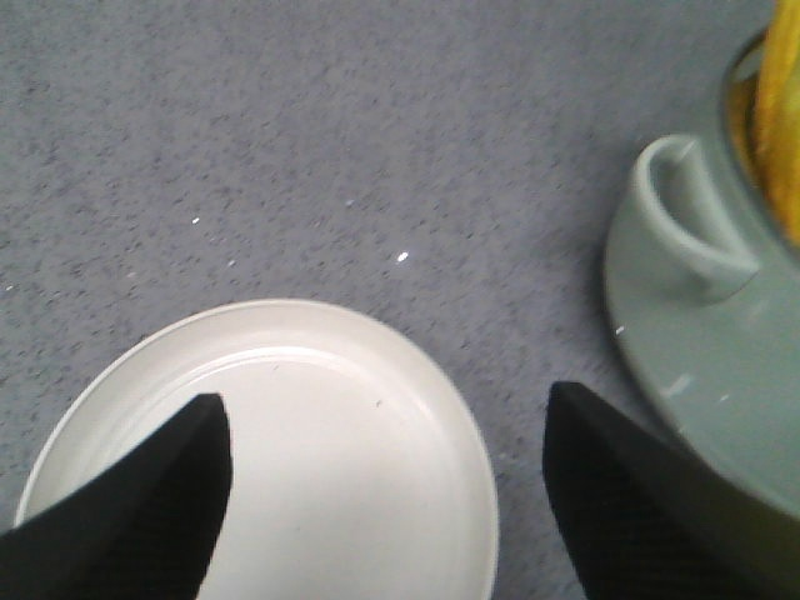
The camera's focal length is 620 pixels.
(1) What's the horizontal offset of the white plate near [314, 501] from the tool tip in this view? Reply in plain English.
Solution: I'd say 1.2 inches to the left.
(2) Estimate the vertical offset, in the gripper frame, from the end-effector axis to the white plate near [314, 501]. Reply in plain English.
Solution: Estimate: 5.1 inches down.
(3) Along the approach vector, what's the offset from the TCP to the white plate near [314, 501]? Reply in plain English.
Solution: It's 5.0 inches.
